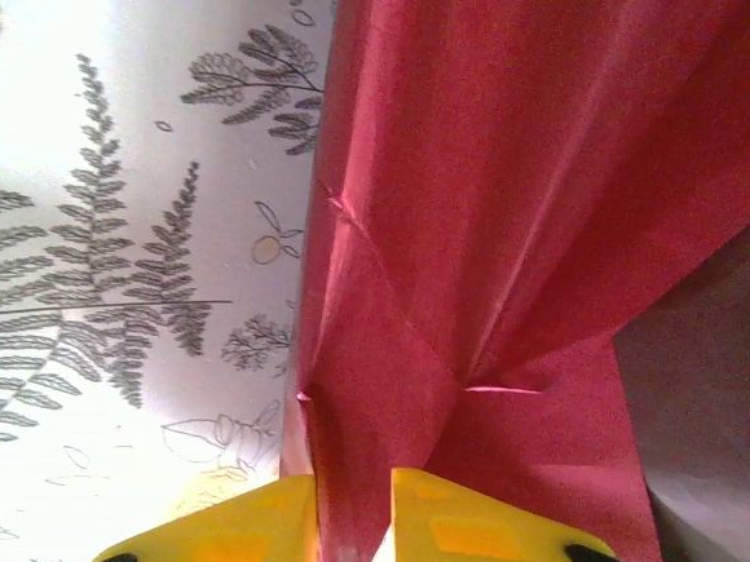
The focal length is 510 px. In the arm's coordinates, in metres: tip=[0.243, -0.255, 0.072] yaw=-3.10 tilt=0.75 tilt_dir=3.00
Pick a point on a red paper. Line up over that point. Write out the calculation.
Red paper: pixel (533, 164)
Spot straight below the gripper: (194, 354)
Error right in the image ≈ 0.091 m
Error up in the image ≈ 0.037 m
Image right, in the arm's axes = (cos(yaw), sin(yaw)) = (cos(-3.10), sin(-3.10)) = (-0.999, -0.042)
Image up, in the arm's axes = (-sin(yaw), cos(yaw)) = (0.042, -0.999)
Move = error right × image right + error up × image up = 0.091 × (-0.999, -0.042) + 0.037 × (0.042, -0.999) = (-0.089, -0.041) m
Goal = tip + move = (0.243, -0.255) + (-0.089, -0.041) = (0.154, -0.296) m
Distance to move = √((-0.089)² + (-0.041)²) = 0.098 m
Lined up before moving (within 0.02 m)? 0.098 ≥ 0.02, so no
